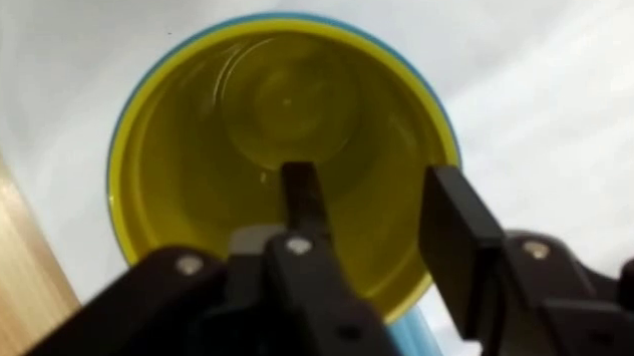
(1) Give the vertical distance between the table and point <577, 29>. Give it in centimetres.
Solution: Its height is 0.0 centimeters.
